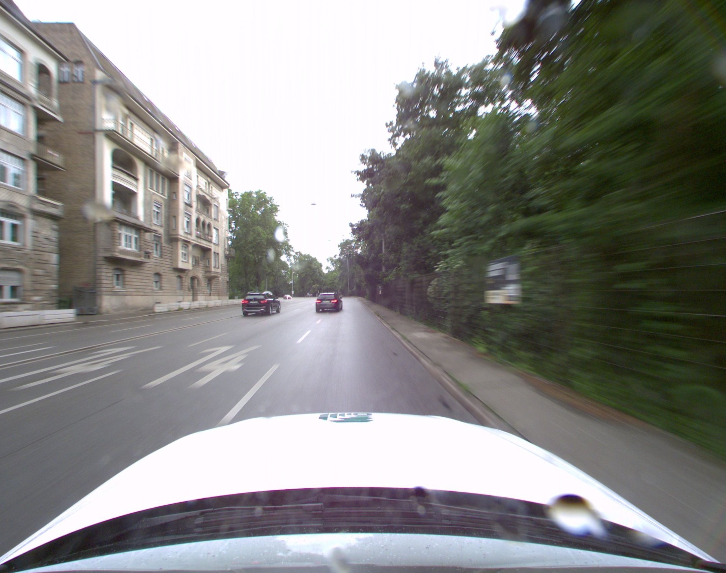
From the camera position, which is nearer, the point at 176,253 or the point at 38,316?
the point at 38,316

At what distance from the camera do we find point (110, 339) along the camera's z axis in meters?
10.8

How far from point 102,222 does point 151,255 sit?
6.98m

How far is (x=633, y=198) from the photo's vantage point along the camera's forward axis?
13.8ft

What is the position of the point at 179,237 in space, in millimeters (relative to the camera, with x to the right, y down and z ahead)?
(-20321, -5299, 34493)

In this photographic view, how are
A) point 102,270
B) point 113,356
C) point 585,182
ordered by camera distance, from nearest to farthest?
point 585,182 < point 113,356 < point 102,270

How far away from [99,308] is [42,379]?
2421 cm

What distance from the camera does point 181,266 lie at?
116 feet

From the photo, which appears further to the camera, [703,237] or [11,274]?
[11,274]

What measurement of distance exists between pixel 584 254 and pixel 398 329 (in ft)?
22.7

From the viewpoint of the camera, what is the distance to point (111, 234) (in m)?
24.5

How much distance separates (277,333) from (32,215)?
1988 cm

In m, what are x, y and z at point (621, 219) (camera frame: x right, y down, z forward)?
(2.77, -0.71, 3.73)

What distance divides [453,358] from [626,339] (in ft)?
8.63

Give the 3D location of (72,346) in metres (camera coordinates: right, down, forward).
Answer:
(-8.90, 1.81, 9.31)

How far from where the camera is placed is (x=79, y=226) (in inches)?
965

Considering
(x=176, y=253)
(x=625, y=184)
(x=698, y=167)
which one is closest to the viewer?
(x=698, y=167)

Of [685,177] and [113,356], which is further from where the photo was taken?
[113,356]

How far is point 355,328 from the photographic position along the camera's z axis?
12.9 meters

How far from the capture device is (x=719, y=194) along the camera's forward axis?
3.64 meters

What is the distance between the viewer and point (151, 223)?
31131 millimetres

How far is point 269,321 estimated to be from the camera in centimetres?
1657

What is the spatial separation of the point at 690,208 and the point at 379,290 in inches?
1093
